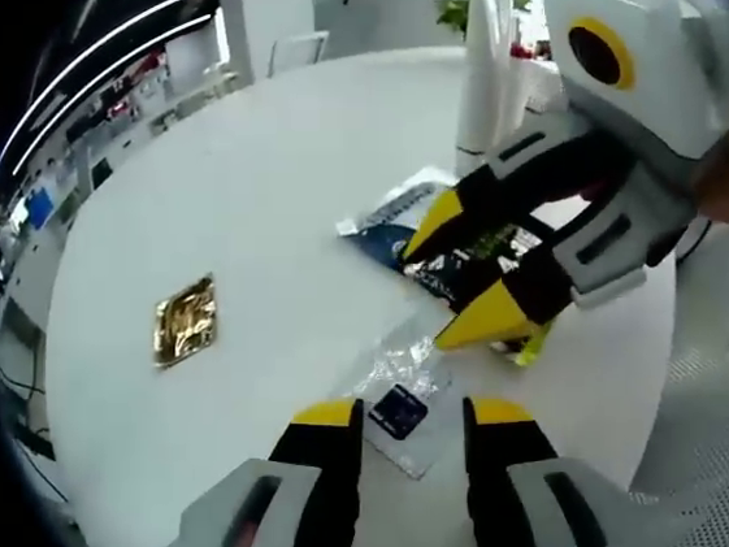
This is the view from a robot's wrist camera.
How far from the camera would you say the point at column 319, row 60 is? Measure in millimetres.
It's 1118 mm away.
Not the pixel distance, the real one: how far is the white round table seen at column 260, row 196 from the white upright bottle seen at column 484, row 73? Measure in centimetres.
Looks like 22.7 cm.
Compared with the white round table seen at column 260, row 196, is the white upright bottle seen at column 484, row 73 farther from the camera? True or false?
false
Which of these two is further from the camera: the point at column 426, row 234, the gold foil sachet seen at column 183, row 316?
The gold foil sachet seen at column 183, row 316 is further away.
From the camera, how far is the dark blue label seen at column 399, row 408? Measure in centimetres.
Roughly 12.6 cm from the viewpoint.
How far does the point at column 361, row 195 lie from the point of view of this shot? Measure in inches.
Around 9.1 in.
